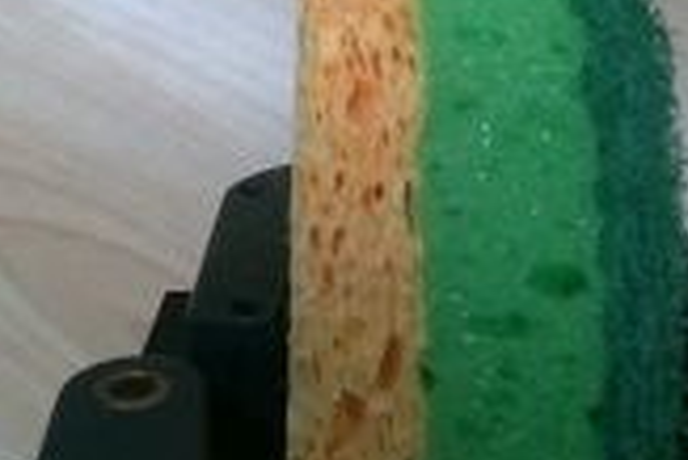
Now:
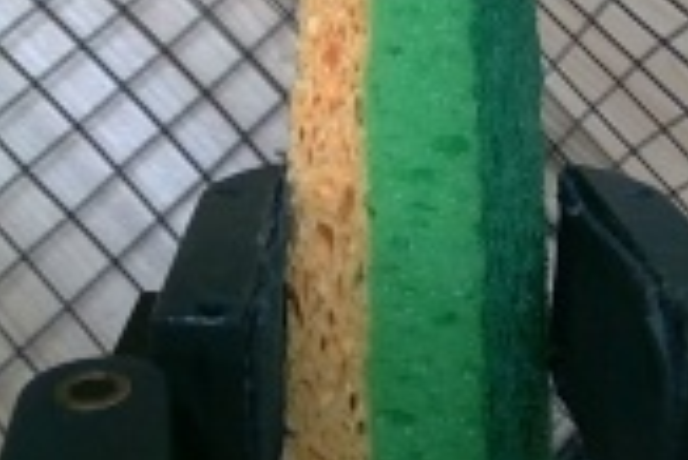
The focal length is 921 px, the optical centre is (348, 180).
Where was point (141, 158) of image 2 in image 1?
out of view
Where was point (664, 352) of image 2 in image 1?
on the gripper
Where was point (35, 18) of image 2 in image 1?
out of view
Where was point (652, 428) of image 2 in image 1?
on the gripper
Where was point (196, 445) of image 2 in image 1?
on the gripper
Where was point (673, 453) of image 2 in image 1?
on the gripper
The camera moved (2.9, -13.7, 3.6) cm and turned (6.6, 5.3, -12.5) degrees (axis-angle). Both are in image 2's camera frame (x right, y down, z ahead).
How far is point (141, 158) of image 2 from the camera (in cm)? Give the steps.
In image 1: out of view, so can't triangulate
Estimated depth: about 19.5 cm
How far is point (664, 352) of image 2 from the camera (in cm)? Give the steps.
In image 1: it moves with the camera, so can't triangulate
Estimated depth: about 7.4 cm
